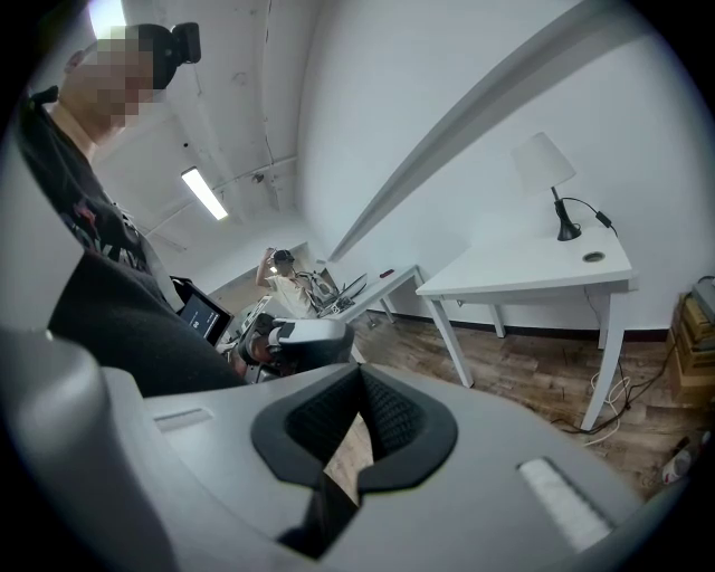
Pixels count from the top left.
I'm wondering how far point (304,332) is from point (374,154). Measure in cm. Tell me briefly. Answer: distance from point (374,154) to point (304,332) is roughly 138.1 cm
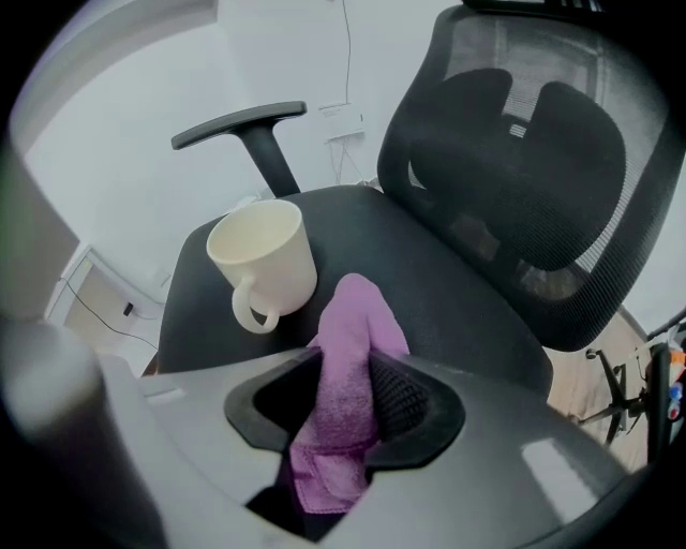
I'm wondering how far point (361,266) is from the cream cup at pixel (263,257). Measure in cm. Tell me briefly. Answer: distance from the cream cup at pixel (263,257) to point (361,266) is roughly 12.1 cm
